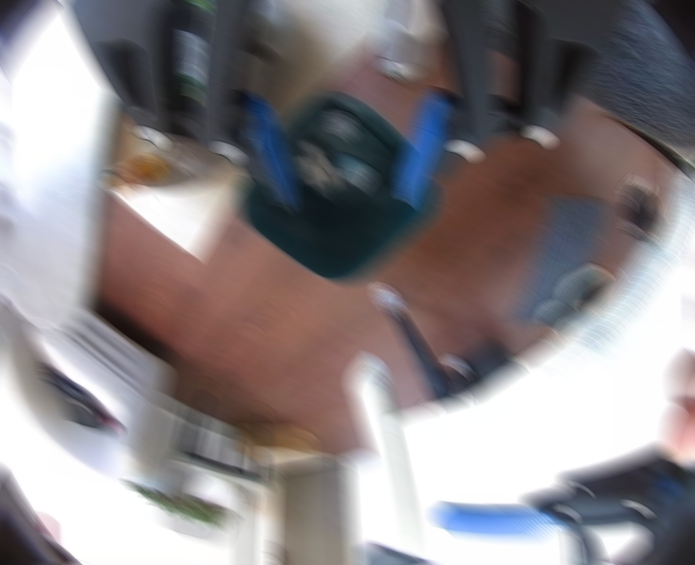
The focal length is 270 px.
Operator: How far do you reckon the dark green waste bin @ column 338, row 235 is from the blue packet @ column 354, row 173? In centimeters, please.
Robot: 15.9
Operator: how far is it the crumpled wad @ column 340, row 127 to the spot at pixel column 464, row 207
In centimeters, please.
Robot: 38.0
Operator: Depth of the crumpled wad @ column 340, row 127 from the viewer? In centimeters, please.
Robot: 48.9
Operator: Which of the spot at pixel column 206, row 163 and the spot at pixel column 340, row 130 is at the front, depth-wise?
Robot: spot at pixel column 206, row 163
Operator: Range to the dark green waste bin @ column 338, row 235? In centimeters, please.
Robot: 50.4
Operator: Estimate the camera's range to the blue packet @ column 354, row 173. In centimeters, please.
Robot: 55.9
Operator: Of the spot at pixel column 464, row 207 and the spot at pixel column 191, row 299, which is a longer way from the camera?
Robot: spot at pixel column 191, row 299
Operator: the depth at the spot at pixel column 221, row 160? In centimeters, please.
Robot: 42.3
